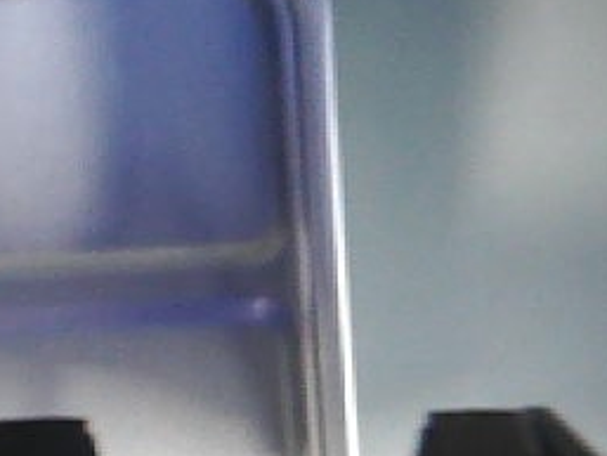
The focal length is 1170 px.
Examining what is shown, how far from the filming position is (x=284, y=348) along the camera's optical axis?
0.443 feet

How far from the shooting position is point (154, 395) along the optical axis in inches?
5.42

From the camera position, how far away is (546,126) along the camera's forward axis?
142 millimetres

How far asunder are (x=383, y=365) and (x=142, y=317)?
32 millimetres

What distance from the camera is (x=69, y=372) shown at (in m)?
0.138

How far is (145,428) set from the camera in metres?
0.138

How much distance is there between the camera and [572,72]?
14.0cm

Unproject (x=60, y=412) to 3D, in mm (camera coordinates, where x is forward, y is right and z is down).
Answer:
(138, -29, 22)

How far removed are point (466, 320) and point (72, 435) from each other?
5.9cm

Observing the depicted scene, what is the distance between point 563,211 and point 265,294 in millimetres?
38

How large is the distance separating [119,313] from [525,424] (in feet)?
0.166

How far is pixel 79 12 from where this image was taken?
0.128 m

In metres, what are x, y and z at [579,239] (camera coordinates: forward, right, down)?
(0.145, 0.034, 0.001)

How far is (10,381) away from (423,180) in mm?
55

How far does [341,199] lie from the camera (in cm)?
13.5

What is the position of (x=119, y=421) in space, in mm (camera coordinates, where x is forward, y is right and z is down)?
(139, -22, 23)

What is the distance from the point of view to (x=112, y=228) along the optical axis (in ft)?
0.439

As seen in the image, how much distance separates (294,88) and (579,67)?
0.036 m
